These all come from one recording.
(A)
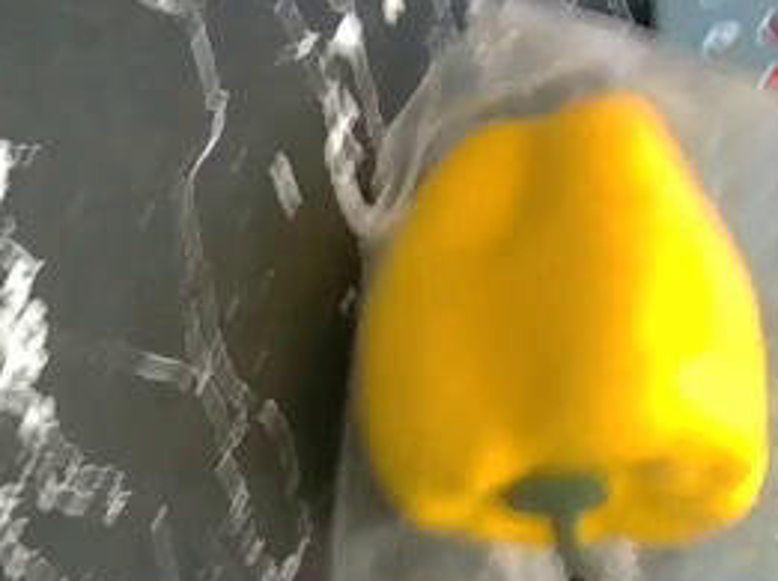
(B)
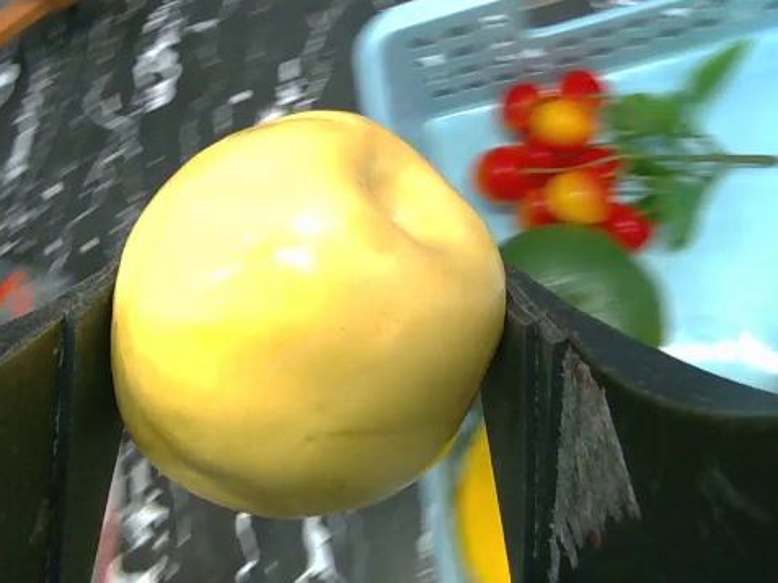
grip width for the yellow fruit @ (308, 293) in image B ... 66 millimetres.
